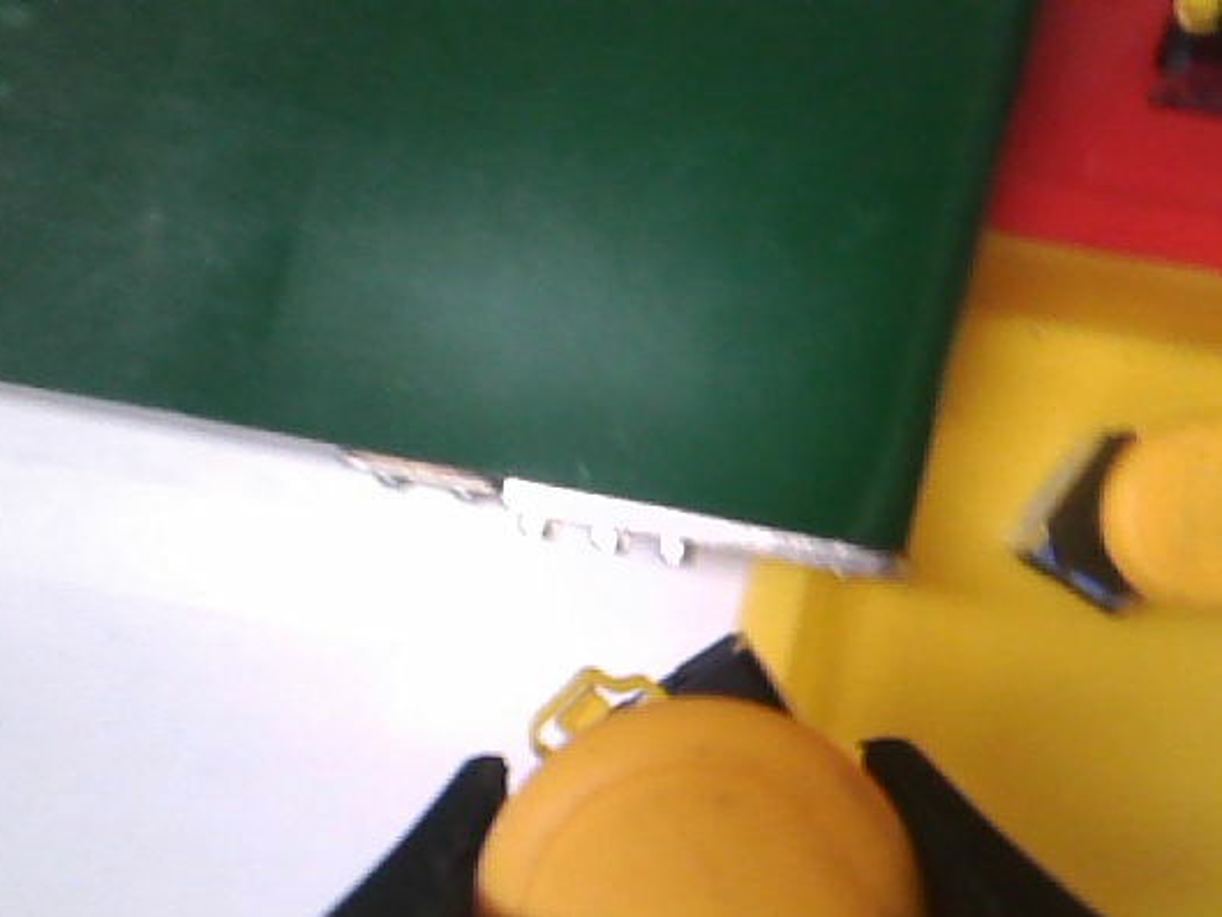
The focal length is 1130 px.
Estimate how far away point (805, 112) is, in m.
0.22
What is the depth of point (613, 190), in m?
0.22
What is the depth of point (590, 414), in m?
0.22
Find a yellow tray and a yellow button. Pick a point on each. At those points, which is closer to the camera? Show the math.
Yellow tray: at (1211, 774), depth ≈ 27.7 cm
Yellow button: at (1211, 502), depth ≈ 20.8 cm
Compare the depths: 20.8 < 27.7
Answer: yellow button
